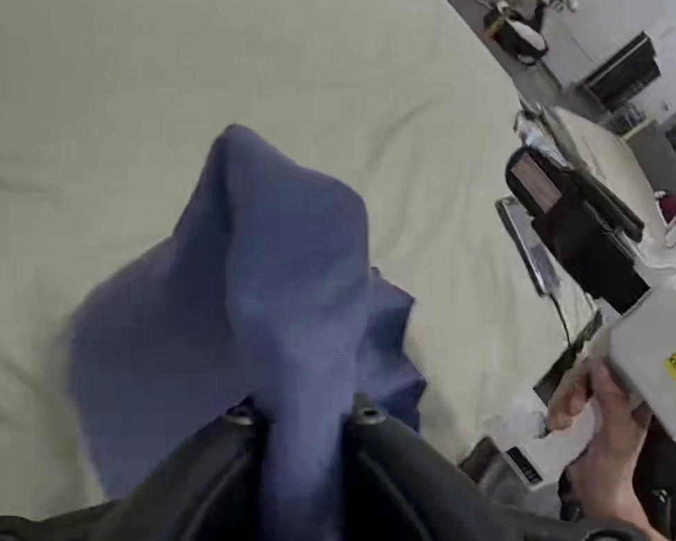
Operator: How far away from the viewer does the spot at (335, 107) sit? No need to be exact. Reply in plain English.
Robot: Its depth is about 44 centimetres.
Operator: Let me know the depth of the spot at (249, 19). No need to be exact. Reply in plain English.
Robot: About 41 centimetres from the camera.
Operator: Please identify which of the spot at (491, 393) and the spot at (507, 266) is nearest the camera. Reply in plain English.
Robot: Closer: the spot at (491, 393)
Operator: Depth of the spot at (457, 271) from the viewer? No need to be exact. Reply in plain English.
Robot: It's 45 centimetres away.
Operator: Which has the lower depth value, the spot at (621, 221) or the spot at (149, 245)? Reply in plain English.
Robot: It looks like the spot at (621, 221) is nearer.
